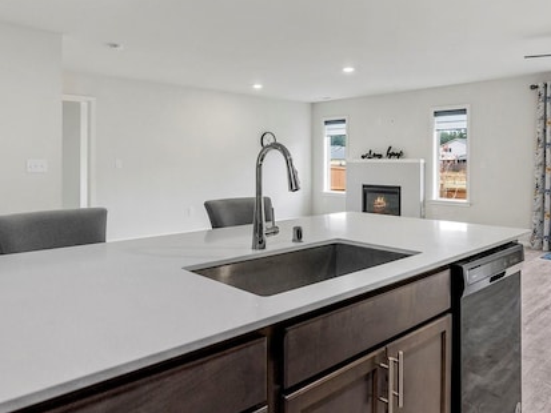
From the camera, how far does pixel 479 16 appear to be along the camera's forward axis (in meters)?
3.49

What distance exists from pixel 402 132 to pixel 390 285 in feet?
22.0

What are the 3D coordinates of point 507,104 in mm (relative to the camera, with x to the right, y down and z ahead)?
(3377, -1489, 6238)

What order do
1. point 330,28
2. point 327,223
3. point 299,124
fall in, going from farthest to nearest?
point 299,124 → point 330,28 → point 327,223

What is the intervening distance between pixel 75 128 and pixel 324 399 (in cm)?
608

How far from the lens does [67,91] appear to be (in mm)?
5912

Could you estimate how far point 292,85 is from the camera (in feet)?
22.7

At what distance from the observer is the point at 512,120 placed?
6.21 m

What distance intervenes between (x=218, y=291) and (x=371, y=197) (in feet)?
23.3

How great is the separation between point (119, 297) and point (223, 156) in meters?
6.70

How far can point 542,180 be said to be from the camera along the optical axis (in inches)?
231

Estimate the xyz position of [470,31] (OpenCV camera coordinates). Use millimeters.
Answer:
(1795, -1617, 3904)

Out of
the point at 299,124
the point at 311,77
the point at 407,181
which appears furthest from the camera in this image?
the point at 299,124

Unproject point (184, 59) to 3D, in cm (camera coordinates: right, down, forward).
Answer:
(-107, -174, 512)

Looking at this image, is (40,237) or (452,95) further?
(452,95)

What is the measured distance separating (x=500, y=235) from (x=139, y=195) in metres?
5.62

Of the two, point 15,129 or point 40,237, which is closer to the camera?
point 40,237

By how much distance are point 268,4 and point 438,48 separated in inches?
86.4

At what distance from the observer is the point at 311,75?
6.05 meters

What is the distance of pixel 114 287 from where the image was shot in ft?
4.03

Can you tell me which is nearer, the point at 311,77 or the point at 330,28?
the point at 330,28

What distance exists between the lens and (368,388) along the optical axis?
130 centimetres

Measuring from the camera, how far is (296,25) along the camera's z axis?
3.81m
